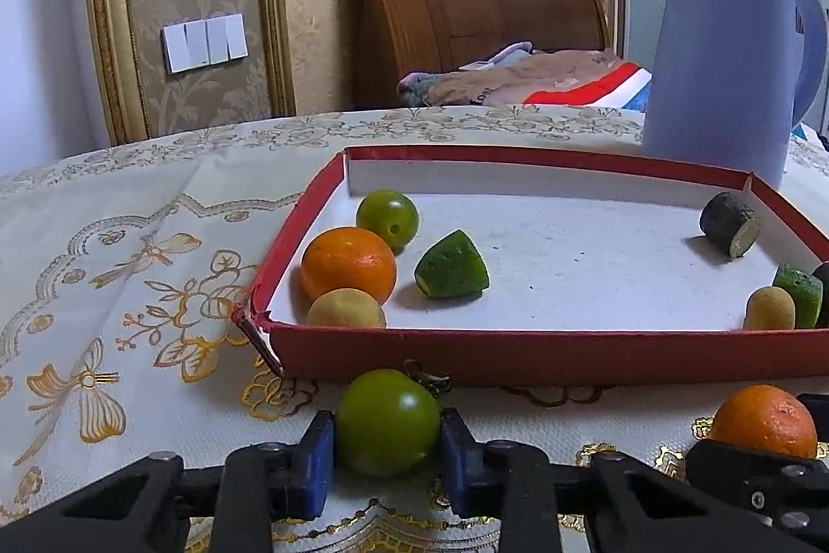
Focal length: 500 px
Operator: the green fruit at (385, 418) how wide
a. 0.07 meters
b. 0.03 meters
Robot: b
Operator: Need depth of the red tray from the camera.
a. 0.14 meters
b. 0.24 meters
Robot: b
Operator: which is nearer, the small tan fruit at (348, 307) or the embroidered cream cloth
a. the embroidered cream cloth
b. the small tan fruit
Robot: b
